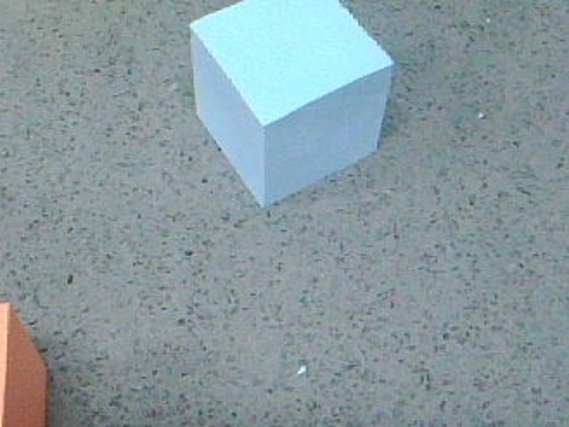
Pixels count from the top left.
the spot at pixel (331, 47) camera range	32.7 cm
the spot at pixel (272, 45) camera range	32.7 cm
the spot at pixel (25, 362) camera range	28.7 cm
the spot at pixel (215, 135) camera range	37.3 cm
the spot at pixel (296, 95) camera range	31.5 cm
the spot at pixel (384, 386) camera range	32.3 cm
